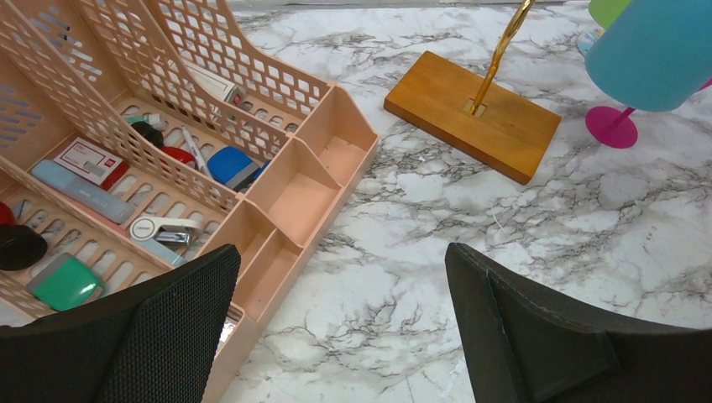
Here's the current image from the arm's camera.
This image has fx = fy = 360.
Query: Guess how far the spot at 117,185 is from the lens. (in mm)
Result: 412 millimeters
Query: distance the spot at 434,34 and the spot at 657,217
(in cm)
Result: 40.4 centimeters
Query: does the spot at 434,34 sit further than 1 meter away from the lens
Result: no
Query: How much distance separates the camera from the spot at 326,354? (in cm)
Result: 35.0 centimeters
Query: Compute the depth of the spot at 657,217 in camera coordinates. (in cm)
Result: 45.0 centimeters
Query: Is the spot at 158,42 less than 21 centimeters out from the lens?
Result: no
